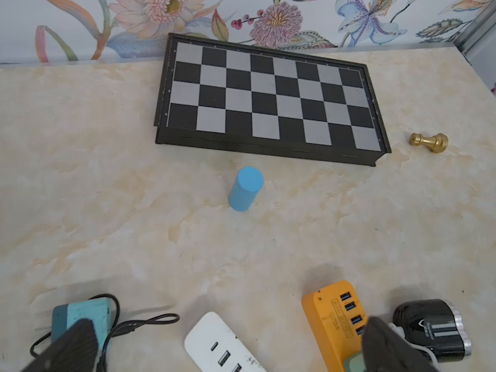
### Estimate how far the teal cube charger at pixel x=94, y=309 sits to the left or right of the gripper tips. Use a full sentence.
To line the gripper up with the teal cube charger at pixel x=94, y=309, it needs to move 4.8 inches left.

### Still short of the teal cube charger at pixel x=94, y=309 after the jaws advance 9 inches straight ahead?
no

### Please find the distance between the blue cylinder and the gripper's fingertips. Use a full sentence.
Measured at the fingertips, my distance to the blue cylinder is 8.6 inches.

